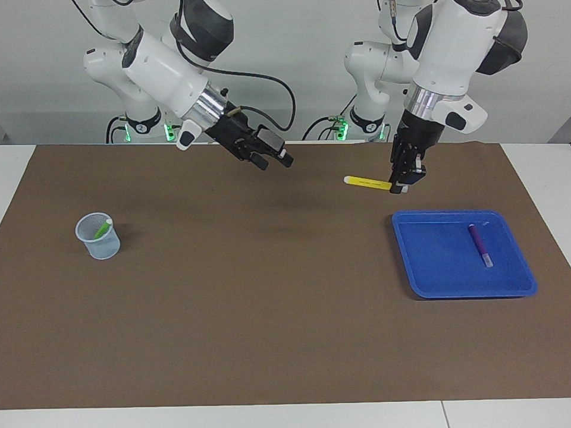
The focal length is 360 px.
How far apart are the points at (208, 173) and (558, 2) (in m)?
1.647
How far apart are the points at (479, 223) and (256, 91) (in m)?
1.192
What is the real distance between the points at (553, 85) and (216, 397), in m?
2.194
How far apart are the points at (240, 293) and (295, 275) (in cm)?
15.4
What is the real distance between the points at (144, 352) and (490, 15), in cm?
89.8
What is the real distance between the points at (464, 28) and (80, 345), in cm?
96.4
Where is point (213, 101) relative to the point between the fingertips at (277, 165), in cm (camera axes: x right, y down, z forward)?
-11.8, -9.5, -12.4
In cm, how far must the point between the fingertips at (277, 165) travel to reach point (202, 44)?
26.9
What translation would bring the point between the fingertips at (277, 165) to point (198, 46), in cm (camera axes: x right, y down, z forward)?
-14.4, -19.0, -12.7
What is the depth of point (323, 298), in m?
0.928
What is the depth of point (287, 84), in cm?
178.7
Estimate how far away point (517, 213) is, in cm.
109.9
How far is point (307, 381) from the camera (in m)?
0.812
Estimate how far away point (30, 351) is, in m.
0.840
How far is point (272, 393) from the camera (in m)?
0.794
